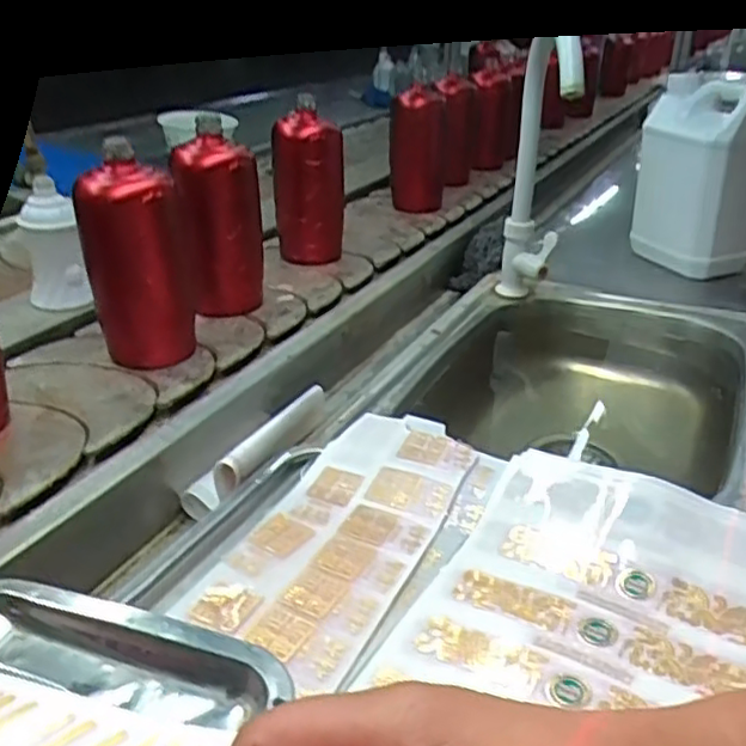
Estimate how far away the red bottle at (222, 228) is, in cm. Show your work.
Edge pixels: (202, 115), (239, 315)
Real size ≈ 20.2 cm
Size in pixels = sqrt((239 - 202)^2 + (315 - 115)^2) = 203 px
Focal length ≈ 760 px
Depth = focal length * real size / size in pixels = 760 * 20.2 / 203 = 75.6 cm
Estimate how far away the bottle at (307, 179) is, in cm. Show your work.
Edge pixels: (308, 93), (307, 265)
Real size ≈ 20.2 cm
Size in pixels = sqrt((308 - 307)^2 + (265 - 93)^2) = 172 px
Depth = focal length * real size / size in pixels = 760 * 20.2 / 172 = 89.3 cm
